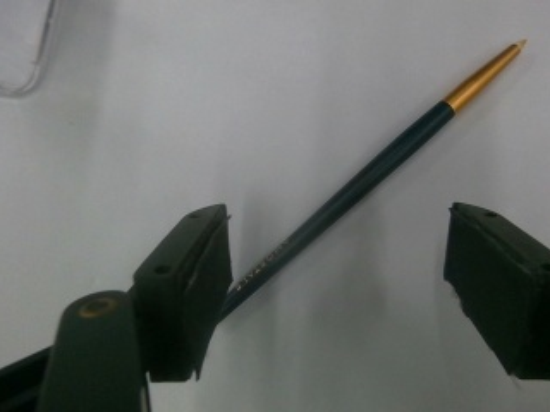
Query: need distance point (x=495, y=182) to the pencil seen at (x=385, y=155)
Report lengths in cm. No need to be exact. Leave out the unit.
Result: 4
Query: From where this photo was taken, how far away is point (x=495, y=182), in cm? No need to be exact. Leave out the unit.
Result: 13
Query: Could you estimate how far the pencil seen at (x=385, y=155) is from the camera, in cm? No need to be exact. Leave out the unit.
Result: 12
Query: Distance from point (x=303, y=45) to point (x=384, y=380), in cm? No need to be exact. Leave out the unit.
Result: 12
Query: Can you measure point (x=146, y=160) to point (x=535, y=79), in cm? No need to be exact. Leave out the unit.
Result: 14
